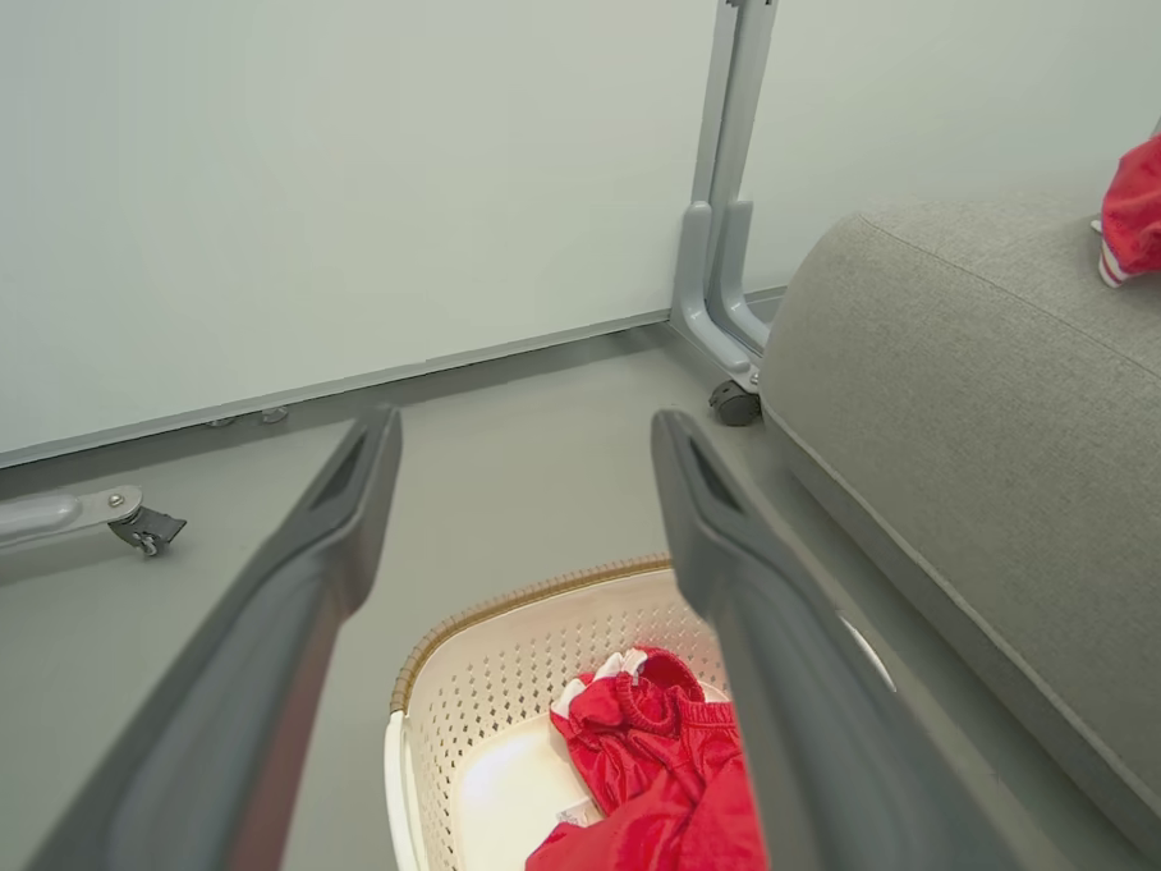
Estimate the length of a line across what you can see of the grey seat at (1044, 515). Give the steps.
Physical size ≈ 41.2 cm
Edge pixels: (1044, 202), (1044, 745)
Apparent size = 745 - 202 = 543 px
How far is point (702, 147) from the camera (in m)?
0.788
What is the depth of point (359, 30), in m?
0.583
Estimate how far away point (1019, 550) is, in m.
0.418
